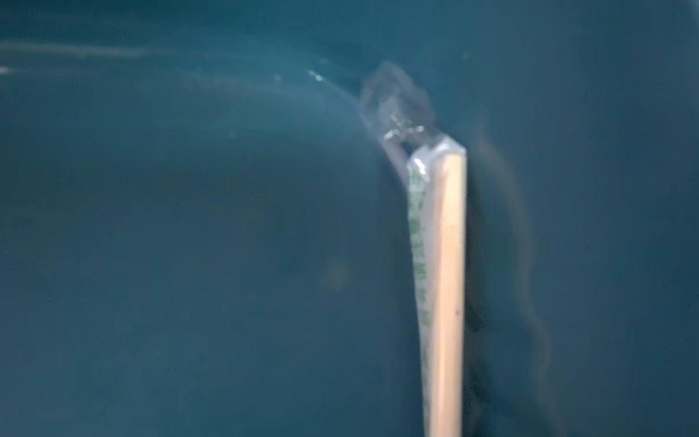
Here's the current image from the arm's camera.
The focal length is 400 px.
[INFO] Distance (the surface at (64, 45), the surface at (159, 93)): 2 cm
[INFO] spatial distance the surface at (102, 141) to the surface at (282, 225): 3 cm
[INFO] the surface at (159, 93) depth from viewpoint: 8 cm
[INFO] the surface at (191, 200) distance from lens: 9 cm
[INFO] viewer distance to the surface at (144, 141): 9 cm
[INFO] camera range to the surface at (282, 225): 9 cm
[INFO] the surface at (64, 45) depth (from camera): 9 cm
